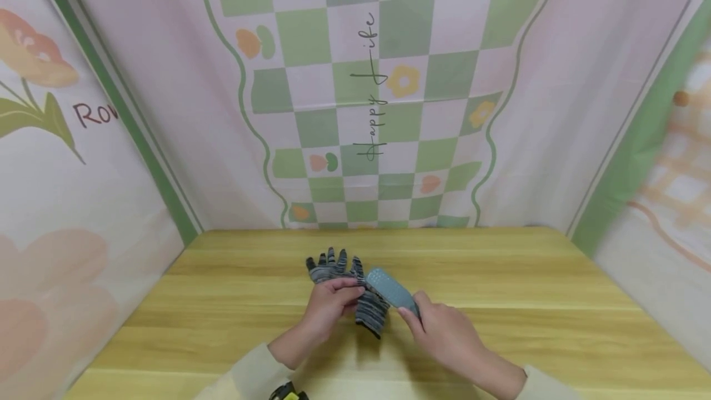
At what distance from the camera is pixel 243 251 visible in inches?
27.58

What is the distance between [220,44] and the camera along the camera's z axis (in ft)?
1.49

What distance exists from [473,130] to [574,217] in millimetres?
371

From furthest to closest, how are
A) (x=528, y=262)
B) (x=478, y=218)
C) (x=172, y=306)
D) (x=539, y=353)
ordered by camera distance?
(x=478, y=218) → (x=528, y=262) → (x=172, y=306) → (x=539, y=353)

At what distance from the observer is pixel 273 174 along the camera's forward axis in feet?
2.10

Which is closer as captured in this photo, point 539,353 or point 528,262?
point 539,353

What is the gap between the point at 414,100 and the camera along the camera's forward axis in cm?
50.7

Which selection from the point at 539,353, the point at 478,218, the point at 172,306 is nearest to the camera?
the point at 539,353

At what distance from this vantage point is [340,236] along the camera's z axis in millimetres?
735

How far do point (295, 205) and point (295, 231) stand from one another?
0.332 feet

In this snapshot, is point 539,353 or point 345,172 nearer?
point 539,353

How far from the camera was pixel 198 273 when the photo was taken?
64.3 cm

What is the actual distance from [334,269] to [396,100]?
423mm

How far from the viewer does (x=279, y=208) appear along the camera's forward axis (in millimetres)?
726

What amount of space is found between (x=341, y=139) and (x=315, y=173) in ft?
0.37

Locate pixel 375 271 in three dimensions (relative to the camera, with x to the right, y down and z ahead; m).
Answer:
(0.055, 0.133, 0.443)

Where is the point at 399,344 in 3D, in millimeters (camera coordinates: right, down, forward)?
(101, 284, 468)

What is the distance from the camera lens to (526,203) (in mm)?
667

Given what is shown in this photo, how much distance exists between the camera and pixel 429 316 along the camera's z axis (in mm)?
367

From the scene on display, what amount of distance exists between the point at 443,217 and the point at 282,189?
44.7 cm

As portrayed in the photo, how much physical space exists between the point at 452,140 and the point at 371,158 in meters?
0.18

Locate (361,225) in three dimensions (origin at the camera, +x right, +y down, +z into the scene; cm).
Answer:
(5.6, 8.2, 75.9)

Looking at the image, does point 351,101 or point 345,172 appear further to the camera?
point 345,172
